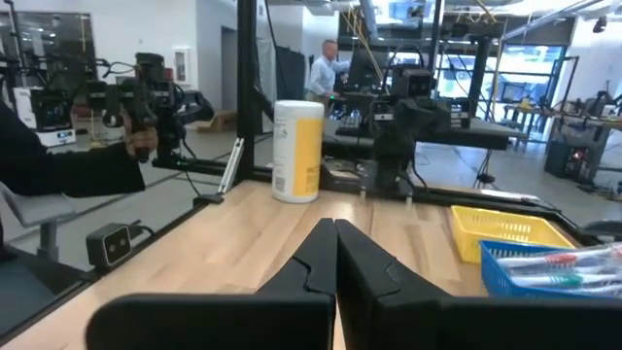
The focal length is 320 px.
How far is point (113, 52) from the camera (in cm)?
478.3
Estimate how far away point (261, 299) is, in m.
0.034
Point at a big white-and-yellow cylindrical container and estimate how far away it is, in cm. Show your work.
Location: (296, 150)
Opposite edges: (295, 203), (299, 101)
Size in pixels = sqrt((299 - 295)^2 + (203 - 101)^2) = 102 px
Physical size: about 21.6 cm
Depth = focal length * physical size / size in pixels = 320 * 21.6 / 102 = 67.8 cm
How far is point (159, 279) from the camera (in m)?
0.410
